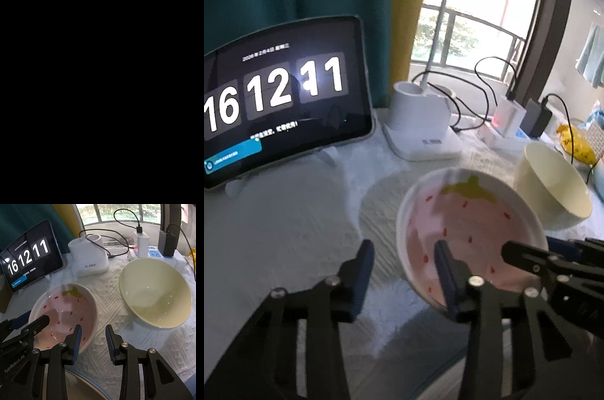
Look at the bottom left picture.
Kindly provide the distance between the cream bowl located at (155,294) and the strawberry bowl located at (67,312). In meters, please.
0.180 m
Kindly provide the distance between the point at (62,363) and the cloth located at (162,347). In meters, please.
0.154 m
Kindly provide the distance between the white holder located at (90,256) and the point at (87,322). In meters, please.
0.165 m
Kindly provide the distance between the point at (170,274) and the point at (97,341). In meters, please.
0.175 m
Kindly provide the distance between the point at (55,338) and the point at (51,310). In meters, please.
0.053 m
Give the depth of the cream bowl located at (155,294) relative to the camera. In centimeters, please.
16.5 cm
